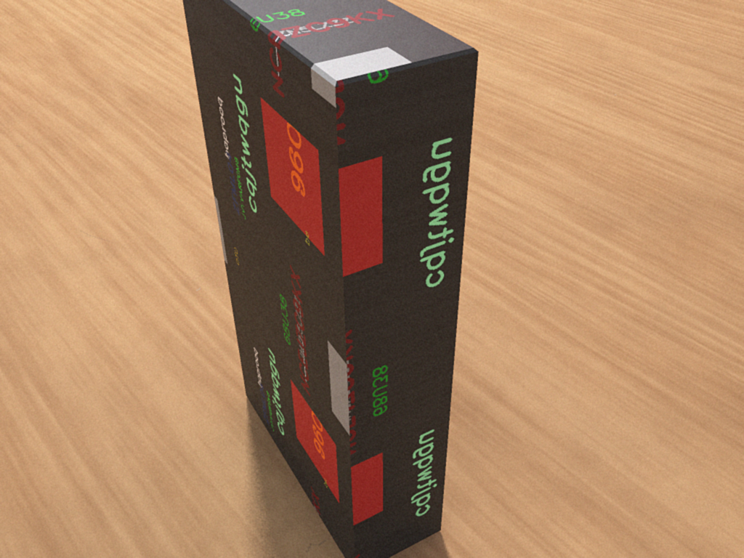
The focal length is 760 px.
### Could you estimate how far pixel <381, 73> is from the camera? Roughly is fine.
roughly 16 centimetres

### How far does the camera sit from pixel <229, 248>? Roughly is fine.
roughly 27 centimetres

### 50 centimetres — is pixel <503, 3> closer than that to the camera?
no

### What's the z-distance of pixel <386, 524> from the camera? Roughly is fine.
roughly 25 centimetres

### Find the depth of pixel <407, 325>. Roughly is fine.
roughly 20 centimetres

